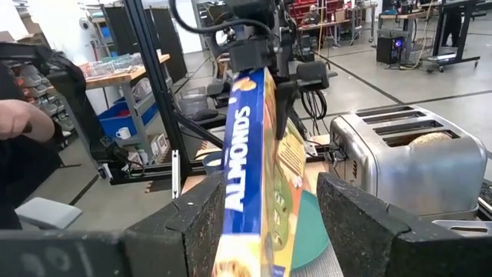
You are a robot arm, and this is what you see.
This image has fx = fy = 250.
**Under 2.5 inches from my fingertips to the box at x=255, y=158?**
no

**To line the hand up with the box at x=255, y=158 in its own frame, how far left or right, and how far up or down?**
left by 0.2 inches / down by 2.2 inches

